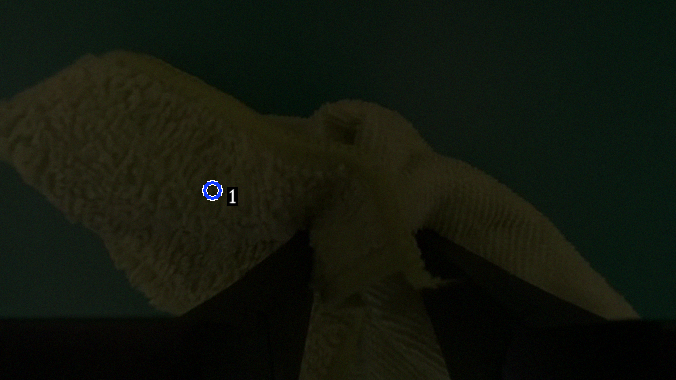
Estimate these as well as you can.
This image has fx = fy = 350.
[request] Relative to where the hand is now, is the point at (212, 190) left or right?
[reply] left
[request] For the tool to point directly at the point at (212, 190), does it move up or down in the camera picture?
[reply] up
